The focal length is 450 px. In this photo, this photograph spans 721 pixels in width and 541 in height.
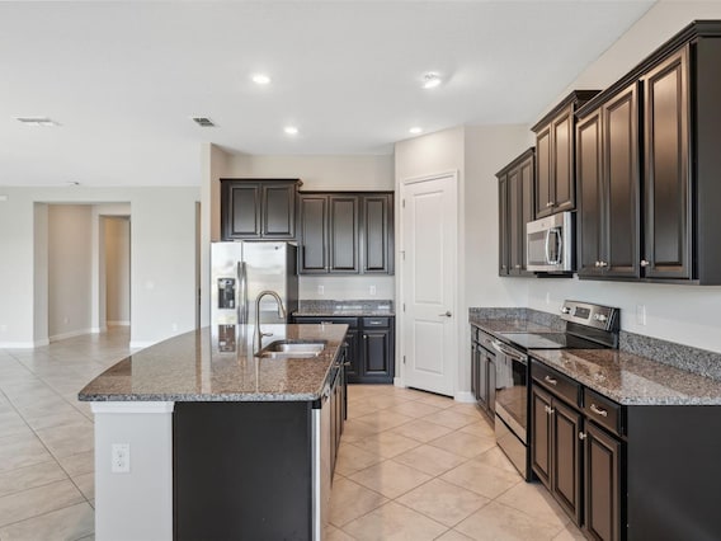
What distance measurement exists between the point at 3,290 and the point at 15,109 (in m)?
5.31

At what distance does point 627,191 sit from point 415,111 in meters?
2.52

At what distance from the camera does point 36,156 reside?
6.09 m

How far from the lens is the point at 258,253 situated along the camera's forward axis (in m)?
5.01

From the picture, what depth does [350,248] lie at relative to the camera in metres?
5.69

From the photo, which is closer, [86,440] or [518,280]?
[86,440]

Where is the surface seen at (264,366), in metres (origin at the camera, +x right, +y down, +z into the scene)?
(-0.48, 0.48, 2.25)

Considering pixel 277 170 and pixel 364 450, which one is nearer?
pixel 364 450

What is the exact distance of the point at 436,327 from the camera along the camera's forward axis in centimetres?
484

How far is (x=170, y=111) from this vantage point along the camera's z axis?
14.1ft

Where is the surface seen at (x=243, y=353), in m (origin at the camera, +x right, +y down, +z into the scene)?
(-0.67, 0.48, 2.59)

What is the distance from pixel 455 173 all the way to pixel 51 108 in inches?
155

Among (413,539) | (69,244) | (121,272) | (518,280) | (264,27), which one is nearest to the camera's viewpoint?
(413,539)

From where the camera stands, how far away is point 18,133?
5045 mm

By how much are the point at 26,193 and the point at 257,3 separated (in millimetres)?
7697

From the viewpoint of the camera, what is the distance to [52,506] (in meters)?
2.70

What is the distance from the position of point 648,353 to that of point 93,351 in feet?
27.0

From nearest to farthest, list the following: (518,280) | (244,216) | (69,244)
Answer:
(518,280) → (244,216) → (69,244)

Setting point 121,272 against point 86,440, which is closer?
point 86,440

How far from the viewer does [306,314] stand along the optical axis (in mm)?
5446

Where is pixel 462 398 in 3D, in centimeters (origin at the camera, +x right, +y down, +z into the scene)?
(106, 132, 457)

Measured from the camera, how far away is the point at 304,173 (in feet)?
19.6

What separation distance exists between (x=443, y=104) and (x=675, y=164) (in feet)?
8.36
